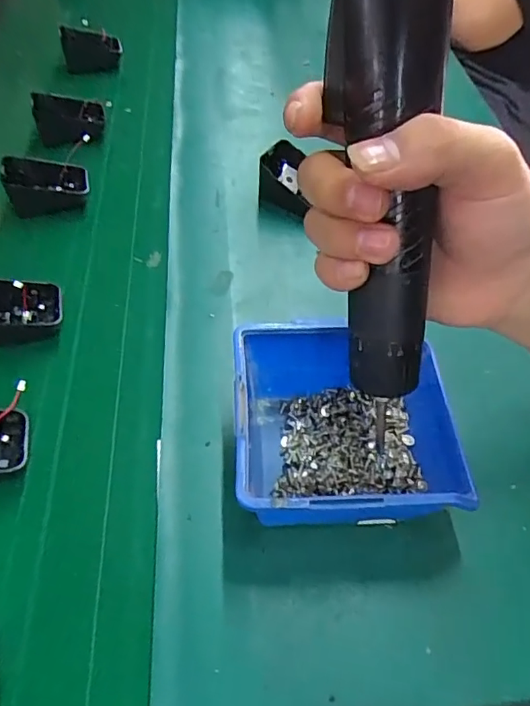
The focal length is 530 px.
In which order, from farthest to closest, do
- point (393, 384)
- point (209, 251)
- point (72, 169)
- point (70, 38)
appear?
point (70, 38) → point (72, 169) → point (209, 251) → point (393, 384)

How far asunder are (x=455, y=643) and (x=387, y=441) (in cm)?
10.8

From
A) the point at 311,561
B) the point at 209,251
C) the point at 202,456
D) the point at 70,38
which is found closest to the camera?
the point at 311,561

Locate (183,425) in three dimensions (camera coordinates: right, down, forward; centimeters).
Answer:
(-5.2, 4.6, 33.8)

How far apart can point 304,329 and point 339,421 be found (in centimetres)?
6.5

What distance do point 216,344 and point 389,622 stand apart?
207mm

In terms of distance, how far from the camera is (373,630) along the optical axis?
26.9cm

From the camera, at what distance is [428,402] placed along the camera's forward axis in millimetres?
311

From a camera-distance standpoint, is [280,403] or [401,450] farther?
[280,403]

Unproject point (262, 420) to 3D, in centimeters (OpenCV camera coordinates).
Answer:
(-0.2, 4.3, 34.1)

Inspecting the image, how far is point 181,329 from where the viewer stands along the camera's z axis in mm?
386

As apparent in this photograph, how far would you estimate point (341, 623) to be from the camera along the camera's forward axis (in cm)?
27.1

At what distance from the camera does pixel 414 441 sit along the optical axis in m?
0.313

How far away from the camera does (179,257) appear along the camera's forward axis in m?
0.419

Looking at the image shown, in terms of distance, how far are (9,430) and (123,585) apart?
117mm

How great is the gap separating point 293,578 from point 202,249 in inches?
10.28

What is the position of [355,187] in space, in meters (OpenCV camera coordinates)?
(0.034, -0.061, 0.197)

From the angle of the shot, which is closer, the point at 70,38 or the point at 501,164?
the point at 501,164

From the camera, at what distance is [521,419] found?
1.134 feet

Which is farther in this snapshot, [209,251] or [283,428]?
[209,251]

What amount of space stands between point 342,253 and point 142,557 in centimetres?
23.2

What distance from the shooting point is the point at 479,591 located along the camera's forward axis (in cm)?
28.3

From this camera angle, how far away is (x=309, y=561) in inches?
11.33
